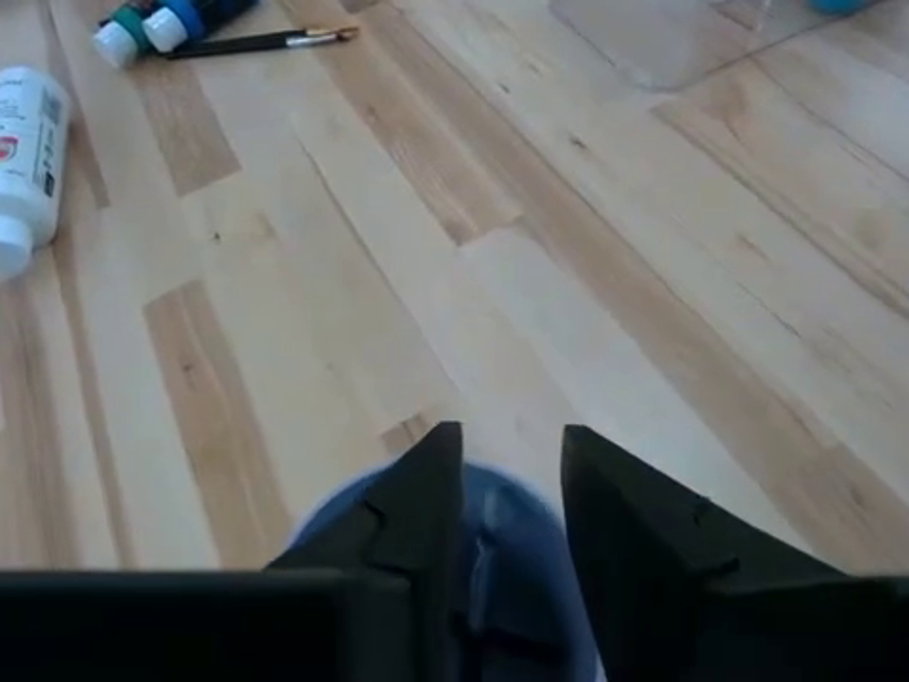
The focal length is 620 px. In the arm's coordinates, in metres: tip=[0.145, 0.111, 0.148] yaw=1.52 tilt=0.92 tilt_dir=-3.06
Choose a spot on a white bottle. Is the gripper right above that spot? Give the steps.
White bottle: pixel (14, 182)
Where the gripper would land: (548, 600)
Gap right in the image: about -0.303 m
Gap up in the image: about 0.235 m
Image right, in the arm's axes = (cos(yaw), sin(yaw)) = (cos(1.52), sin(1.52)) = (0.051, 0.999)
Image up, in the arm's axes = (-sin(yaw), cos(yaw)) = (-0.999, 0.051)
Move = gap right * image right + gap up * image up = -0.303 * (0.051, 0.999) + 0.235 * (-0.999, 0.051) = (-0.250, -0.291) m
Goal = tip + move = (0.145, 0.111) + (-0.250, -0.291) = (-0.105, -0.180) m
Length of the move = sqrt((-0.250)^2 + (-0.291)^2) = 0.384 m
Lined up (within 0.02 m)? 0.384 >= 0.02, so no
